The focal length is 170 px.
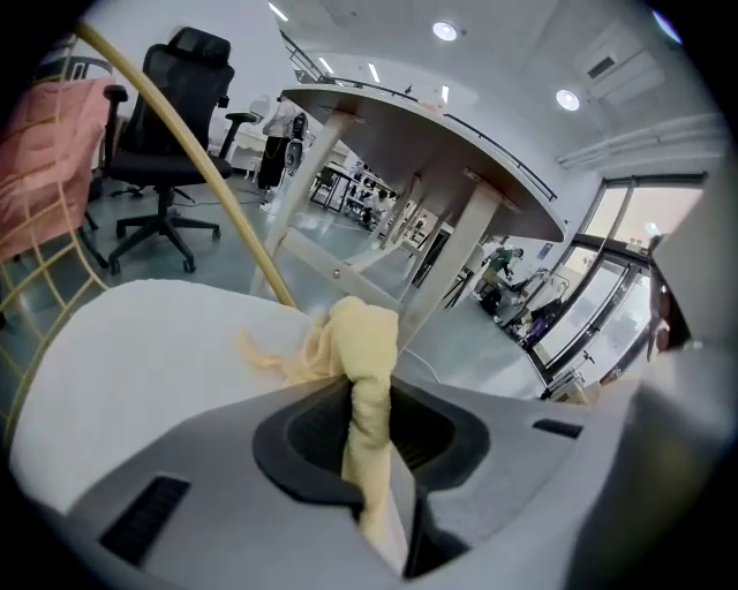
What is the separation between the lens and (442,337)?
4.579ft

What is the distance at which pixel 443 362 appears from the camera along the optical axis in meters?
1.109

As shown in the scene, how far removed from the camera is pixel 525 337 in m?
2.642

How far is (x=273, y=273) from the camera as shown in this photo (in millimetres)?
142

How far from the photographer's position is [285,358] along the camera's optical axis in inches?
5.04

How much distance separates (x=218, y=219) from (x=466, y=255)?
1.595m

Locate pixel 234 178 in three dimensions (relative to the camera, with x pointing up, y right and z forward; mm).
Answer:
(1798, -2111, 2066)

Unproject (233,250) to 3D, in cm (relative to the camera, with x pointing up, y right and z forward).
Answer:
(24.4, -81.6, 89.2)

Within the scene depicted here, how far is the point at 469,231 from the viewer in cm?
26.3

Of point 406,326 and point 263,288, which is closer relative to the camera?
point 406,326

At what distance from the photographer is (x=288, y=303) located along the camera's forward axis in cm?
14.5

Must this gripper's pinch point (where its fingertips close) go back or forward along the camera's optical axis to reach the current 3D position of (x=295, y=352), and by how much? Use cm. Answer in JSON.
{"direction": "forward", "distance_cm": 2.2}

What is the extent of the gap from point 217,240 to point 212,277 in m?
0.381

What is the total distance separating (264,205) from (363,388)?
2136 millimetres

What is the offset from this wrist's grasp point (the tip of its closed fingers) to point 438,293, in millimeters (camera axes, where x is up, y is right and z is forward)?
(48, 130, 209)

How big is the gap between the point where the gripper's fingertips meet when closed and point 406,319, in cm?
26.1

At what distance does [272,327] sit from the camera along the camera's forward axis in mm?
135

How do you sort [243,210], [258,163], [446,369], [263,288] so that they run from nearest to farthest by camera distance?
[263,288]
[446,369]
[243,210]
[258,163]

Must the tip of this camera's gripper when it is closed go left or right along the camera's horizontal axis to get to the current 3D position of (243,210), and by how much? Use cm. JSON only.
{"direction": "left", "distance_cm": 118.8}

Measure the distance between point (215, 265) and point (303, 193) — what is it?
757 millimetres

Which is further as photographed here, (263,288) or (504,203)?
(263,288)

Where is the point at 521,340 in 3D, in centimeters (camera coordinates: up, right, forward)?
(-99.1, 304.5, 267.2)

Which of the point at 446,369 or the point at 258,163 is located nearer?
the point at 446,369

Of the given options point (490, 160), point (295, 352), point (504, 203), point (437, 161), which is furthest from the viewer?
point (437, 161)

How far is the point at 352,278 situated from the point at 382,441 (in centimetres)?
31.9

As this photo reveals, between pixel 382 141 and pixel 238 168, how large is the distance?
352.5 cm

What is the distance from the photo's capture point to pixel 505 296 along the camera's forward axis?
3.089 meters
